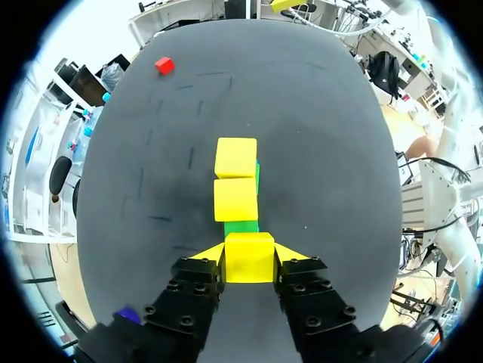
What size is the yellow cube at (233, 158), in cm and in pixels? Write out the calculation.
True span ≈ 3.0 cm
Opposite edges: (216, 158), (256, 158)
Apparent span = 256 − 216 = 40 px
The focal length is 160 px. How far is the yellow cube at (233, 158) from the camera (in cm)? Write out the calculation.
Distance from the camera = focal length × true span ÷ apparent span = 160 × 3.0 ÷ 40 = 12.0 cm
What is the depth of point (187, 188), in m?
0.204
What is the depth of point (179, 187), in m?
0.205
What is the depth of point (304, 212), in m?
0.198
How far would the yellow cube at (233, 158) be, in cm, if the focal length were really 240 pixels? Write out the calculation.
Distance from the camera = focal length × true span ÷ apparent span = 240 × 3.0 ÷ 40 = 18.0 cm
